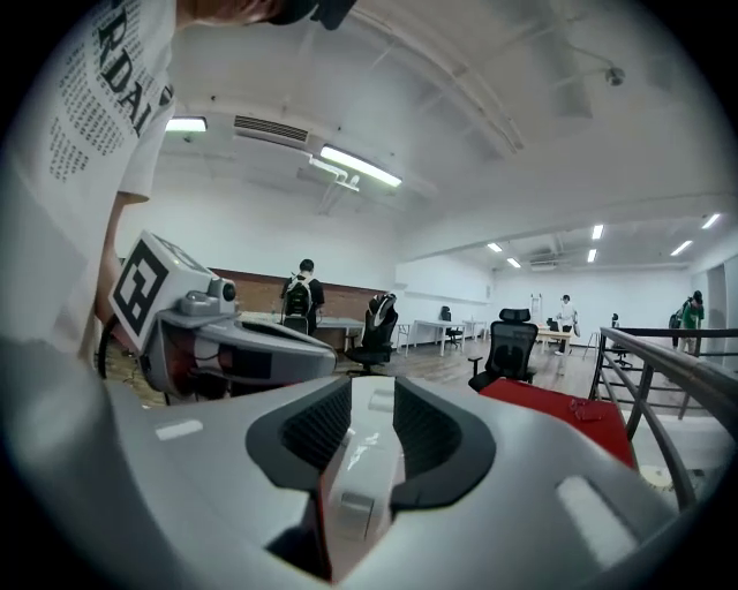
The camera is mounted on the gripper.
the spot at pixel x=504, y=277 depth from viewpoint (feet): 16.2
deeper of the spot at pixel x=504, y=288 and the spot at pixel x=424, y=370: spot at pixel x=504, y=288
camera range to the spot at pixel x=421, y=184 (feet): 8.1
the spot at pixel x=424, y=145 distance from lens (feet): 6.1
